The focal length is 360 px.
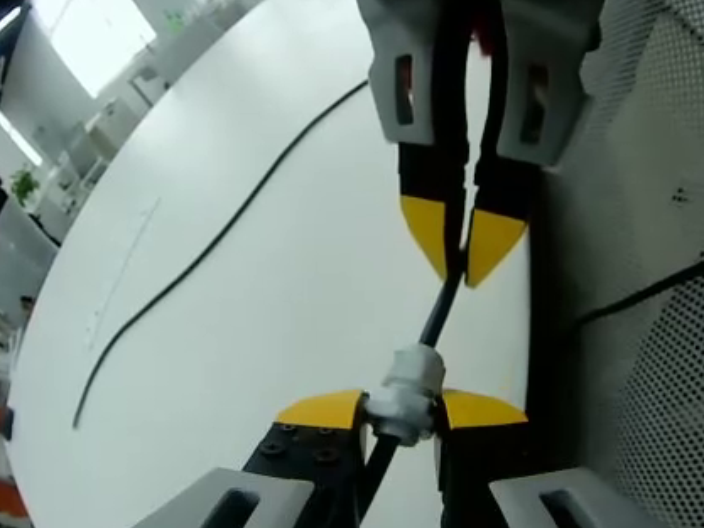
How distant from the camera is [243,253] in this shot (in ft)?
1.187

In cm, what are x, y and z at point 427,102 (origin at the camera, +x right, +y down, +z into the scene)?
(2.7, -5.9, 11.9)

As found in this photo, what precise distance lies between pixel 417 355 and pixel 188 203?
0.475 metres

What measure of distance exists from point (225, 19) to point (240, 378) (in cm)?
258.2

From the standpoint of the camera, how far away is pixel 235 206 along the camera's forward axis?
16.40 inches

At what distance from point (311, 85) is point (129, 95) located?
3.120m

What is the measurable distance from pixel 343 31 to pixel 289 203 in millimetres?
473

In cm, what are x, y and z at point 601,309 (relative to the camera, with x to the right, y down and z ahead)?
(14.3, 3.0, 17.0)

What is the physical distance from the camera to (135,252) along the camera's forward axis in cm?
49.9

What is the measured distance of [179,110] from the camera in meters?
0.830

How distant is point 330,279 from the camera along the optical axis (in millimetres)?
293

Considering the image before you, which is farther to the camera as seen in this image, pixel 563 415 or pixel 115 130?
pixel 115 130

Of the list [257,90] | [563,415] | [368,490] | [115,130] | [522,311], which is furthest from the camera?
[115,130]

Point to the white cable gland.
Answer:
(402,388)

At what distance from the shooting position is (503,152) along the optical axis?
110 millimetres

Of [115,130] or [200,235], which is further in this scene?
[115,130]

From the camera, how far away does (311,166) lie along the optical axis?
1.275ft

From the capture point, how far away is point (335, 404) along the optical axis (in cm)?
10.0
